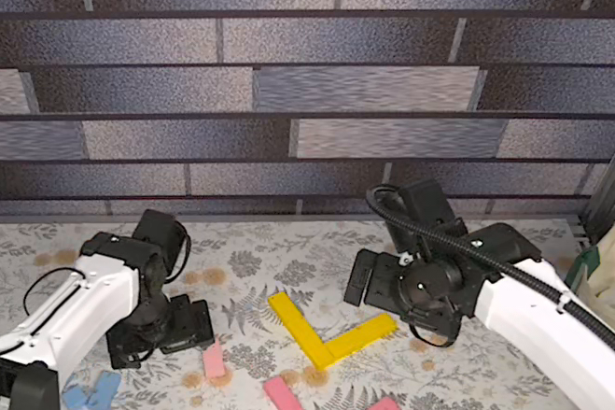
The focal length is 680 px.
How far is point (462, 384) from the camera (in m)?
1.020
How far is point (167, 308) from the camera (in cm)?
83.0
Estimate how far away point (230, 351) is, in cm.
105.5
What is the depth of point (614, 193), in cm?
120.0
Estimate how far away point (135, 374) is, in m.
1.033
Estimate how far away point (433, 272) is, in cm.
62.3
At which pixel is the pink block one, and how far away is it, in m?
(388, 406), 0.988 m
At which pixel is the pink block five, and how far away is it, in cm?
(276, 388), 101.5 cm
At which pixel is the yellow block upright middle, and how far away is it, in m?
(318, 352), 1.053 m
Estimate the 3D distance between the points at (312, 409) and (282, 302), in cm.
19.9
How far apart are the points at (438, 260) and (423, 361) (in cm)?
47.1
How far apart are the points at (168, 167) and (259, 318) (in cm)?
31.6
